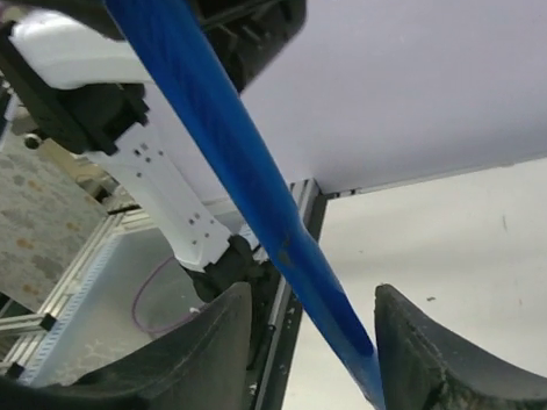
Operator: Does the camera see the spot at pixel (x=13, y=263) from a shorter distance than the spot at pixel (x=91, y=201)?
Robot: yes
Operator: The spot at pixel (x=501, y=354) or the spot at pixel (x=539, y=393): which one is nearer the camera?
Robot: spot at pixel (x=539, y=393)
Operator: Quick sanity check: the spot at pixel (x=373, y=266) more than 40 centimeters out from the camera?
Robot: yes
